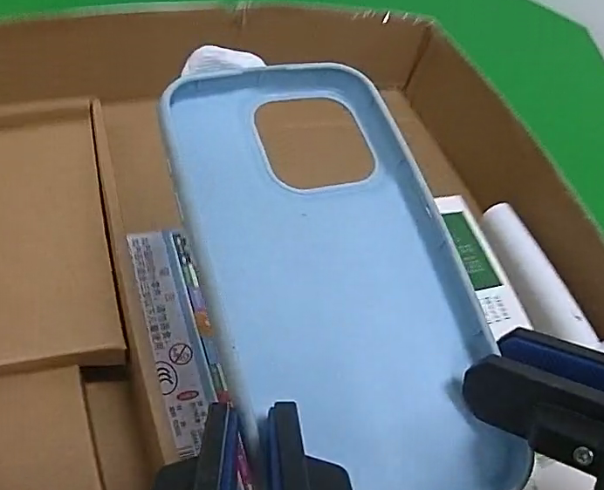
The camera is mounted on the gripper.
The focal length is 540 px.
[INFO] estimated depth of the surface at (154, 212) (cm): 31.7
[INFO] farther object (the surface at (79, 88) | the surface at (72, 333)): surface at (79, 88)
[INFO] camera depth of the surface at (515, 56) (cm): 68.4
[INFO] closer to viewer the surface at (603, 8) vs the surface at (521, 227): surface at (521, 227)
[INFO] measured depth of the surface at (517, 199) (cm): 35.3
